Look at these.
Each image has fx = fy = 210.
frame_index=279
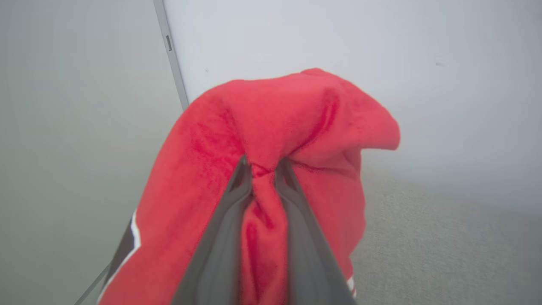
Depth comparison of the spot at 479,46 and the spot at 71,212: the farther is the spot at 71,212.
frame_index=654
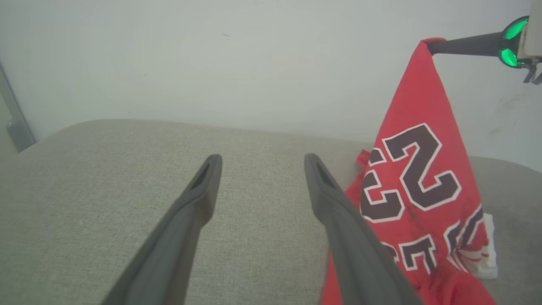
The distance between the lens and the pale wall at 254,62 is 51.8 cm.
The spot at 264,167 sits 31.9 cm from the camera.
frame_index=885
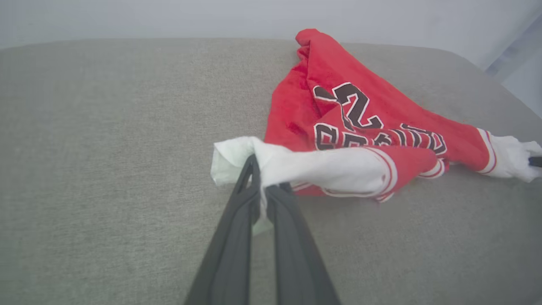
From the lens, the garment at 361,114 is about 27.0 cm away.
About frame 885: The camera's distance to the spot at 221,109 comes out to 26.4 cm.
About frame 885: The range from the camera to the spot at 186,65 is 31.4 cm.
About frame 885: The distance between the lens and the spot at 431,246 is 21.6 cm.
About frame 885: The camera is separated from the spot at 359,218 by 21.7 cm.
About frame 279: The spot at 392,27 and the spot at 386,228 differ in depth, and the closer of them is the spot at 386,228.
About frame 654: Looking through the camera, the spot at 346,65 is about 52.6 cm away.
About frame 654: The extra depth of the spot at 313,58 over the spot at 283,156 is 16.2 cm.
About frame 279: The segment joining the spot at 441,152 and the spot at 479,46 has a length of 21.4 cm.
